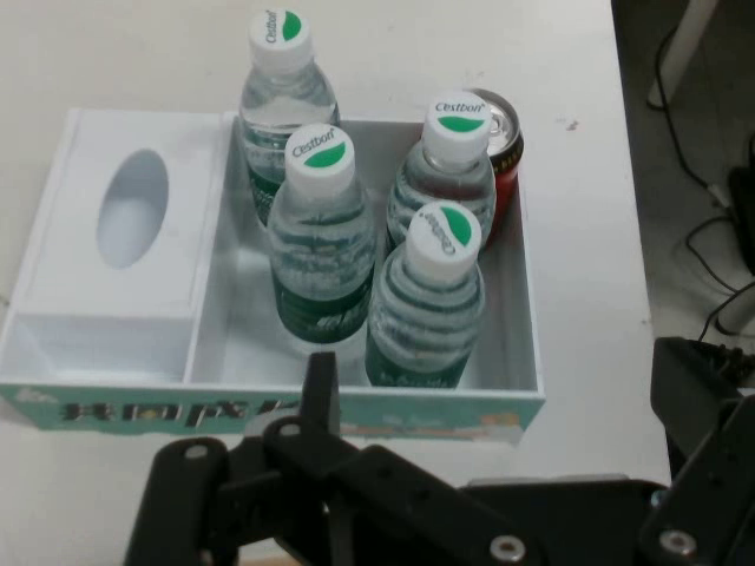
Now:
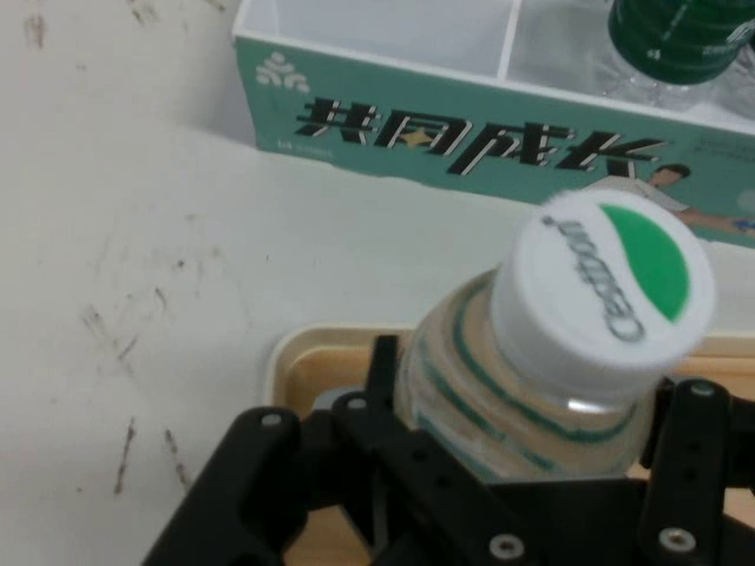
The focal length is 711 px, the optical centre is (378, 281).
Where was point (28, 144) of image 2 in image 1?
out of view
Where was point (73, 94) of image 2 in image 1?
out of view
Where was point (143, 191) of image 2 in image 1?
out of view
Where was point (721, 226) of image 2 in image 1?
[390, 435]
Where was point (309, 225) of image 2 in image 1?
[83, 483]
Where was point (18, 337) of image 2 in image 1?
out of view
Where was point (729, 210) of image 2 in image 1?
[387, 427]
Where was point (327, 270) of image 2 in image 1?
[97, 519]
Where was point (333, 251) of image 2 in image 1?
[102, 502]
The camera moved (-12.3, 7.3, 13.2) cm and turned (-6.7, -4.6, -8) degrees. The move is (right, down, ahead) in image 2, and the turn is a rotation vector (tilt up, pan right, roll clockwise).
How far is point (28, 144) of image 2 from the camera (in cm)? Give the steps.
Match in image 1: out of view, so can't triangulate
Depth ≈ 34.1 cm
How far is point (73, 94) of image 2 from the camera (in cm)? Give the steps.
Match in image 1: out of view, so can't triangulate
Depth ≈ 35.3 cm
